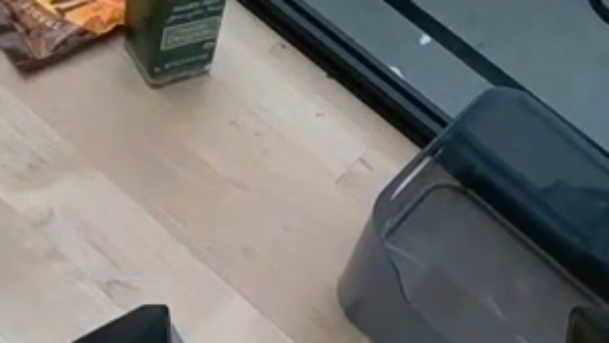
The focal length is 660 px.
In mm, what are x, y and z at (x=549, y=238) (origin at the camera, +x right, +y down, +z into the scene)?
(123, 34, 329)

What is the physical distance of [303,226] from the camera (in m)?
0.37

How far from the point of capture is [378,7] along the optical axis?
6.105 feet

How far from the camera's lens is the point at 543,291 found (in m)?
0.36

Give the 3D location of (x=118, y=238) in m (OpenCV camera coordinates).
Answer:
(-0.096, 0.035, 0.339)

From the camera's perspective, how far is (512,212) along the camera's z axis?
1.093 ft

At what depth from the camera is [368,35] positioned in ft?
5.86

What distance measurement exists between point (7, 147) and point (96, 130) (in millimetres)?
47

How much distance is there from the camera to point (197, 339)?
32.0cm

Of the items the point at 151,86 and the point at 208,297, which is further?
the point at 151,86

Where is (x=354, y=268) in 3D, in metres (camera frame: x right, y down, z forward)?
(0.024, 0.049, 0.323)

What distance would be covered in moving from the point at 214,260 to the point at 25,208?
10.0 centimetres

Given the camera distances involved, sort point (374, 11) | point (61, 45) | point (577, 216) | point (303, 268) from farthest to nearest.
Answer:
point (374, 11) > point (61, 45) > point (303, 268) > point (577, 216)

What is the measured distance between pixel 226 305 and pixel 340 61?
0.18 meters

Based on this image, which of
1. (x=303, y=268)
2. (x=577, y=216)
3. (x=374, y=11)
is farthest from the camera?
(x=374, y=11)

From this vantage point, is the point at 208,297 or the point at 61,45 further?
the point at 61,45

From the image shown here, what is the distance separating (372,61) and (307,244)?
13.6 cm

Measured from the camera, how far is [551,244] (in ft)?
1.08

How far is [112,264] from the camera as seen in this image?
1.083ft

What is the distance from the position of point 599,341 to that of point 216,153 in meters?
0.31

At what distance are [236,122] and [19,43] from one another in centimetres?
13.2

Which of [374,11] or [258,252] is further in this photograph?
[374,11]

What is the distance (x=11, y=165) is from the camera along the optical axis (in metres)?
0.34
